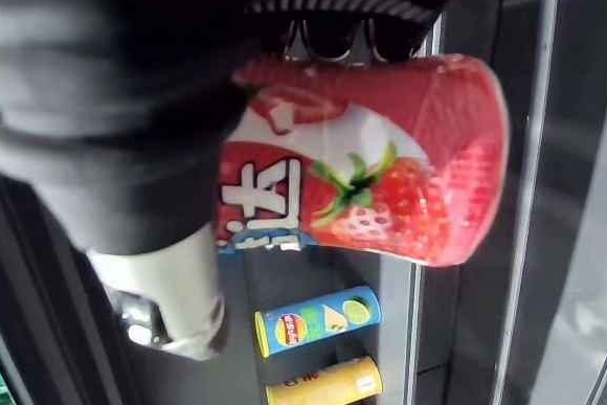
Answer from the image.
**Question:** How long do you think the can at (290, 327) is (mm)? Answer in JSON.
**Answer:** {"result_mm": 197}

